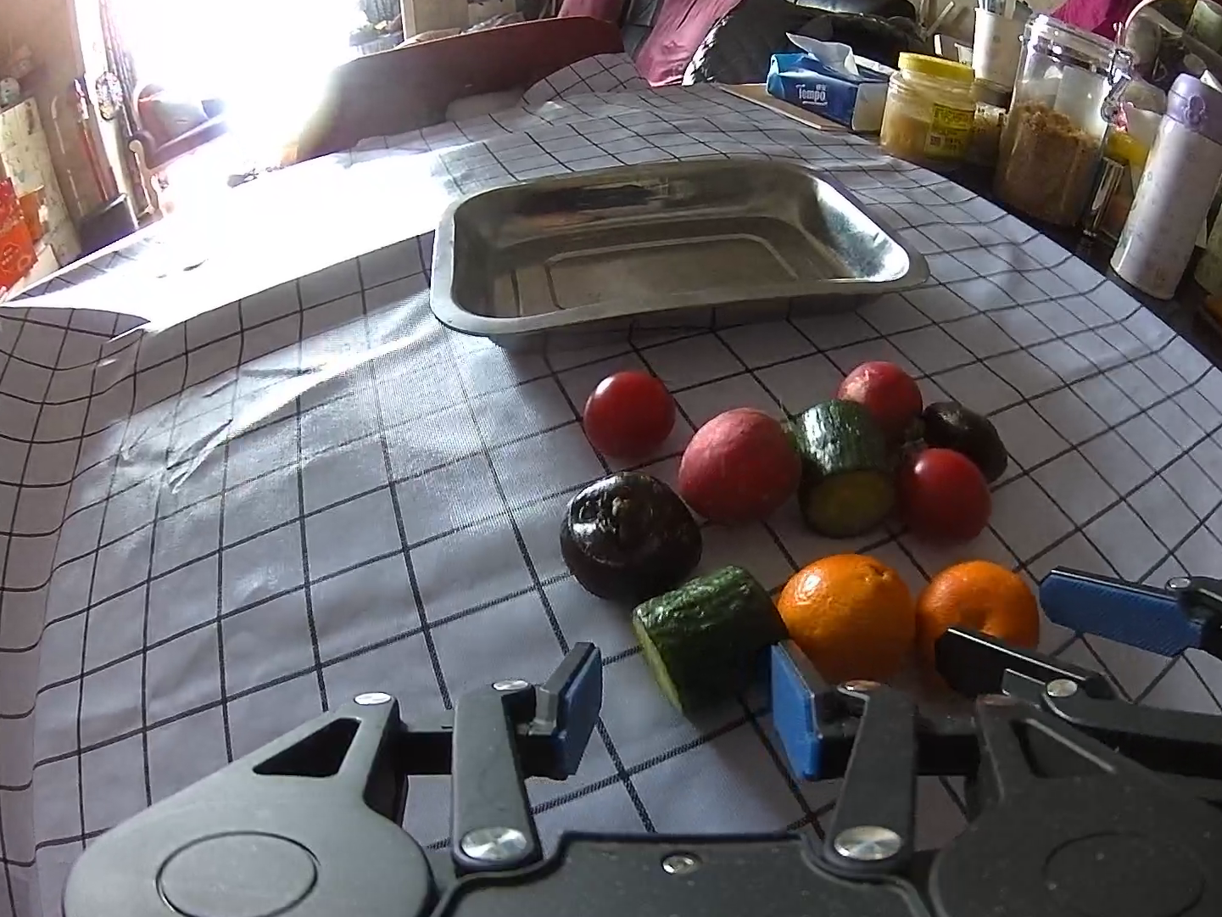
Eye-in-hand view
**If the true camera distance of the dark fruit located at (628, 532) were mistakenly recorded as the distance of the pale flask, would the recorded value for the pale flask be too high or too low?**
too low

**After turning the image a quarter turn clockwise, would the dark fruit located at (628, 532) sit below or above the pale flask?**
above

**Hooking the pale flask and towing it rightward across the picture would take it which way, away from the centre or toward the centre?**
away from the centre

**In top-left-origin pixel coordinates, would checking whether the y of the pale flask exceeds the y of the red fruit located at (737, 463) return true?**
no

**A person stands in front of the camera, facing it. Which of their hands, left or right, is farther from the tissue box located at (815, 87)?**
right

